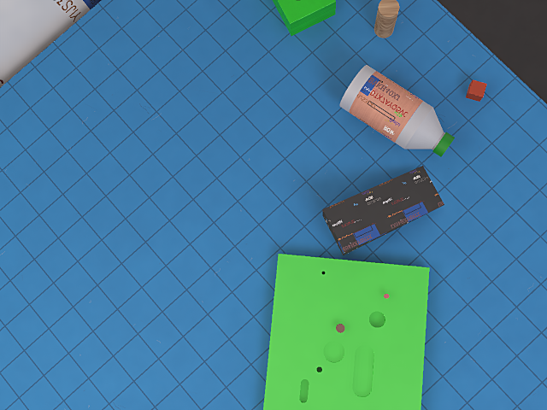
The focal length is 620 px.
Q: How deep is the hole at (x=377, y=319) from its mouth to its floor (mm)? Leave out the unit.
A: 7
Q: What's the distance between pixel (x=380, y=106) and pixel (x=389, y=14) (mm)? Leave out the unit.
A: 121
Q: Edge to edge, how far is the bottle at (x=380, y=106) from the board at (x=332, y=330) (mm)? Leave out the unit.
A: 141
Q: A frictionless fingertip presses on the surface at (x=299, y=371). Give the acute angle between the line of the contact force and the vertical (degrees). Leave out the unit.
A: 0
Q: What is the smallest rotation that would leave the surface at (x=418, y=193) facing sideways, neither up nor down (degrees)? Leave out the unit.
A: 69
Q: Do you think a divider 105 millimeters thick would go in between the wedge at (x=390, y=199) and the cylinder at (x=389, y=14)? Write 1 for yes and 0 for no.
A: 1
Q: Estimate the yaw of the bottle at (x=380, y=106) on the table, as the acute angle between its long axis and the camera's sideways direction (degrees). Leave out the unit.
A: 36
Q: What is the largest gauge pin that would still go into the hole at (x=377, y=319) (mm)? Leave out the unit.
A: 20
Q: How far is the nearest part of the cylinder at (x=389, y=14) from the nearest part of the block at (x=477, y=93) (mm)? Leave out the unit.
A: 126
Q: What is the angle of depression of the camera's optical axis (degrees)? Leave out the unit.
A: 80
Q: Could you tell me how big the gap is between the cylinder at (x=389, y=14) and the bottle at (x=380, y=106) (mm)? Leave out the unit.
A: 58
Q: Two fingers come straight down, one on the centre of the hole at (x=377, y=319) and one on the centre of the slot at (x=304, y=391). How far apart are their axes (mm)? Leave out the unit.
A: 127
